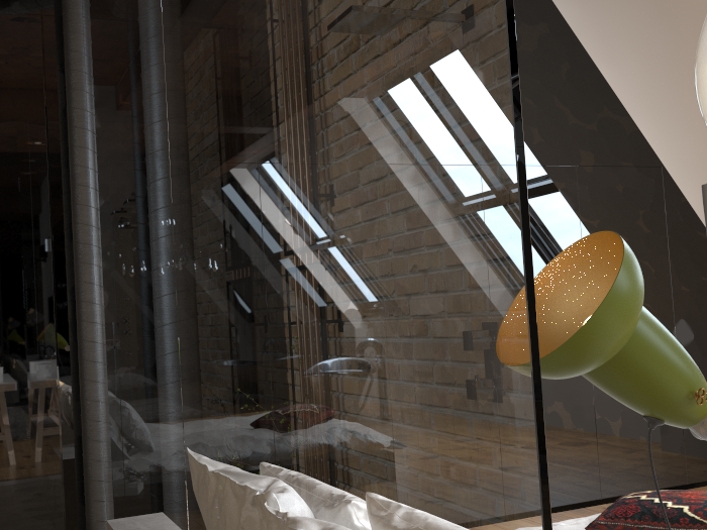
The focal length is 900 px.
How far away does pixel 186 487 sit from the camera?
204cm

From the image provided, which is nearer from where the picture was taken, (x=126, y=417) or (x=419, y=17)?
(x=419, y=17)

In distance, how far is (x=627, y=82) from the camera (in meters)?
5.40

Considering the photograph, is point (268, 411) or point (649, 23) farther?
point (649, 23)

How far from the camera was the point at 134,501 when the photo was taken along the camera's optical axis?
271 cm

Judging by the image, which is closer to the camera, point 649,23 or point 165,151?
point 165,151

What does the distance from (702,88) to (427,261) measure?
451 mm

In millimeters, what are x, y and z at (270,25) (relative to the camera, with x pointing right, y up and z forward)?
(-128, 368, 1377)

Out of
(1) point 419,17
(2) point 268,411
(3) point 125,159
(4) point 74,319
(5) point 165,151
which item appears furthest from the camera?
(4) point 74,319

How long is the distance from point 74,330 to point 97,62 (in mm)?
1538

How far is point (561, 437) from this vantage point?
5199 mm

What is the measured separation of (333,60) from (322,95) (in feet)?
0.19

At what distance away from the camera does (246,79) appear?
4.91 ft

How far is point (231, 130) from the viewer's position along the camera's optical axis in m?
1.59

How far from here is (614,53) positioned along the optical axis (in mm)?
5321

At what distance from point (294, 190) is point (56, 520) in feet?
10.9

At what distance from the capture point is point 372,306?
1.07 meters

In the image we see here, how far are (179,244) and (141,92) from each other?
0.56m

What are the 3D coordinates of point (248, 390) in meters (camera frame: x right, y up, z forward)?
(-0.18, -0.22, 1.55)

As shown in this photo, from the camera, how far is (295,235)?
4.29 feet

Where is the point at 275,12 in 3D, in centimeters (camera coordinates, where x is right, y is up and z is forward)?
(-12, 38, 135)

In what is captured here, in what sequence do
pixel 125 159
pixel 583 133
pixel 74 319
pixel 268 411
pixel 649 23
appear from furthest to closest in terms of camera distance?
pixel 583 133
pixel 649 23
pixel 74 319
pixel 125 159
pixel 268 411

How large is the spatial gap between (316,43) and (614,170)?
461 centimetres
